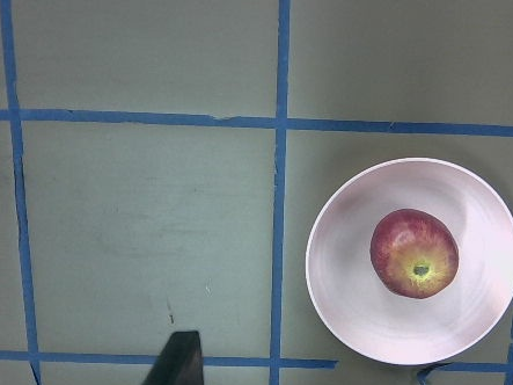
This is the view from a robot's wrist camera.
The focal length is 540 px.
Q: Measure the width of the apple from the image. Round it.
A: Somewhere near 7 centimeters.
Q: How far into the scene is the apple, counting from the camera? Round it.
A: I'd say 44 centimeters.
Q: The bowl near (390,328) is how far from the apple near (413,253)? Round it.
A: It comes to 12 centimeters.
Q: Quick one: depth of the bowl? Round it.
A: Roughly 52 centimeters.
